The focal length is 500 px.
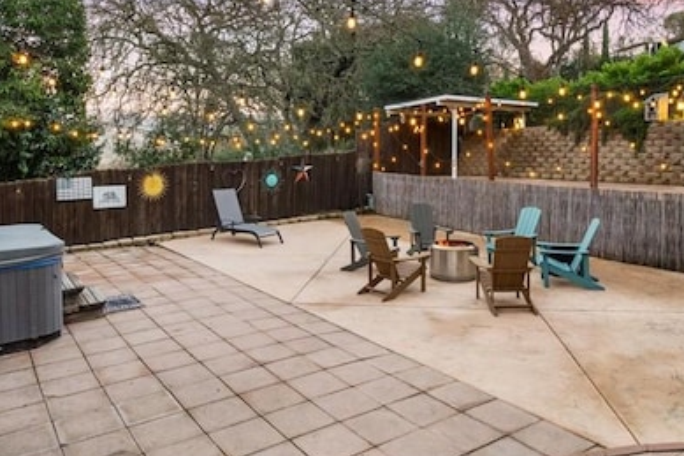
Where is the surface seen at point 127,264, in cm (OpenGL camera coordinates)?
(-320, -51, -772)

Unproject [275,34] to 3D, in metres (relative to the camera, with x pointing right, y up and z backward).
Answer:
(-1.87, 5.50, -13.70)

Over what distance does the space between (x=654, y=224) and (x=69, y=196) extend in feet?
31.2

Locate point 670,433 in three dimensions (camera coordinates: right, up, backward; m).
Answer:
(1.81, -1.12, -2.80)

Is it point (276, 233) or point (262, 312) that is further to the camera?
point (276, 233)

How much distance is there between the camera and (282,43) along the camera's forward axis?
545 inches

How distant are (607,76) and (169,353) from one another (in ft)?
40.0

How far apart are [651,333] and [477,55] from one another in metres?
11.8

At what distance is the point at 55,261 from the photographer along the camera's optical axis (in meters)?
4.43

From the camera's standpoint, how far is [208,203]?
10.6m

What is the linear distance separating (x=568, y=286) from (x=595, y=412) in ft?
10.3

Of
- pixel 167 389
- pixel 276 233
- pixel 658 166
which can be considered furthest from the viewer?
pixel 658 166

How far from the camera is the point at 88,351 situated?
13.9 feet

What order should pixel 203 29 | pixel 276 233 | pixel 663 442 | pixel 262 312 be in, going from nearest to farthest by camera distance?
pixel 663 442 → pixel 262 312 → pixel 276 233 → pixel 203 29

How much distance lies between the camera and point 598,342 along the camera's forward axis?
165 inches

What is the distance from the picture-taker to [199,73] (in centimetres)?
1340

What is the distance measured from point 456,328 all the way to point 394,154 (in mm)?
9398

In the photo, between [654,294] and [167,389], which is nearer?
[167,389]

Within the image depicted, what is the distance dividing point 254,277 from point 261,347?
8.39 feet

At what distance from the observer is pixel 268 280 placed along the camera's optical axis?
21.3ft

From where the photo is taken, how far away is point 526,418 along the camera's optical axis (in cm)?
300

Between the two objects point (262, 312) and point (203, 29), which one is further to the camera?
point (203, 29)

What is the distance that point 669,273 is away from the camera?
6377mm
